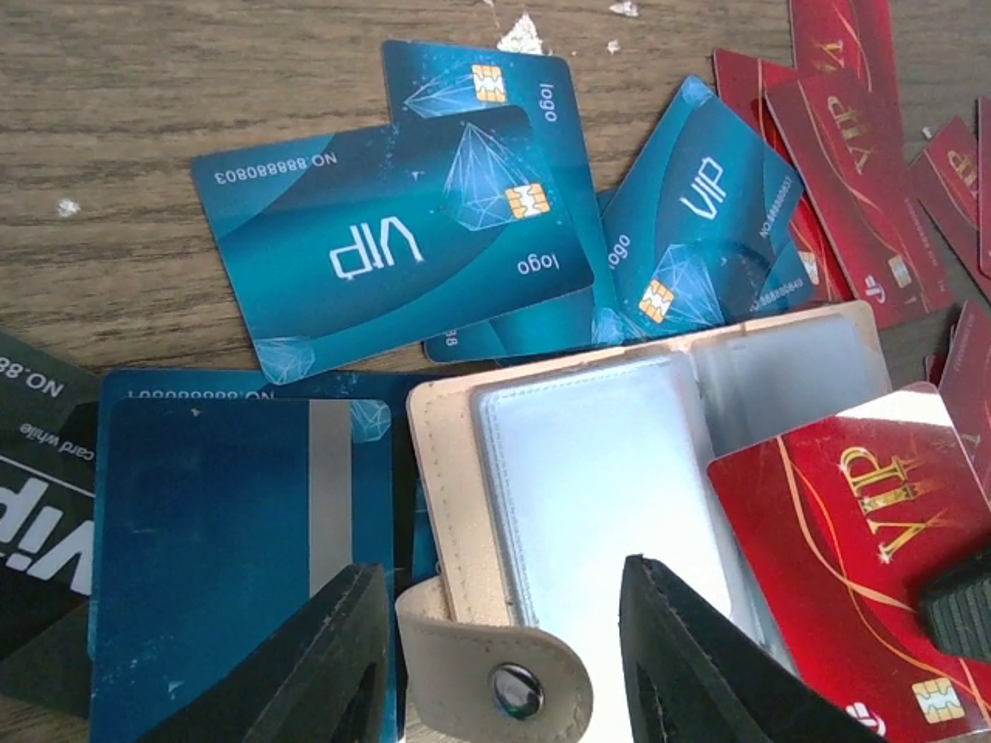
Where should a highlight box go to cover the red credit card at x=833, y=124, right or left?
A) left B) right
B
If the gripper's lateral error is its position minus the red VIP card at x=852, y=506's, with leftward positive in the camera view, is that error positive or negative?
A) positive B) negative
A
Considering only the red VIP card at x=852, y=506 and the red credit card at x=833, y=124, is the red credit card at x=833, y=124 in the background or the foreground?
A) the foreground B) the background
B
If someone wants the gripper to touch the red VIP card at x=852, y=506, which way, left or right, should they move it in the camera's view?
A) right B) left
A
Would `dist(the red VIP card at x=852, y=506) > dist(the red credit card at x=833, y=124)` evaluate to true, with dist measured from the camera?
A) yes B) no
B
